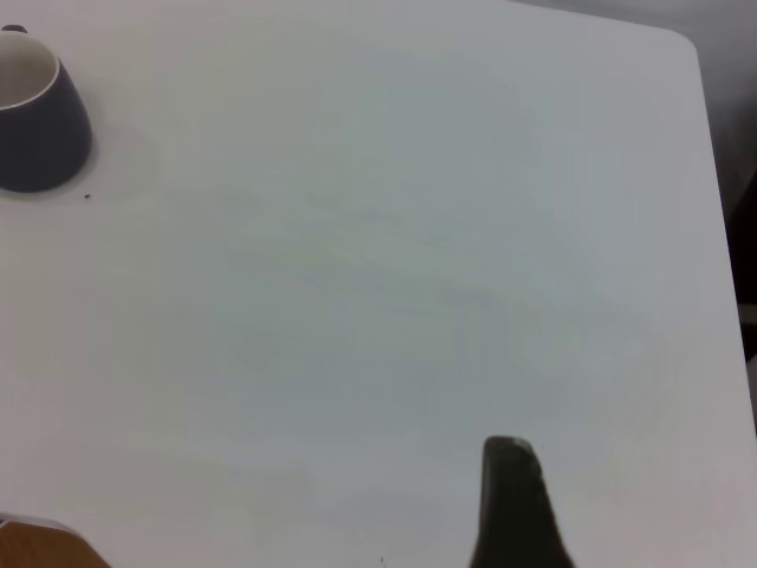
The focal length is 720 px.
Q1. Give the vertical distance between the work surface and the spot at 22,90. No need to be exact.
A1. Roughly 2 inches

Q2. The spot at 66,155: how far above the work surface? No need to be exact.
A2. Roughly 1 inch

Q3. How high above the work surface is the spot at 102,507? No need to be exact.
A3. Roughly 0 inches

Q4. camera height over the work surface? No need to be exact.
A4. Roughly 18 inches

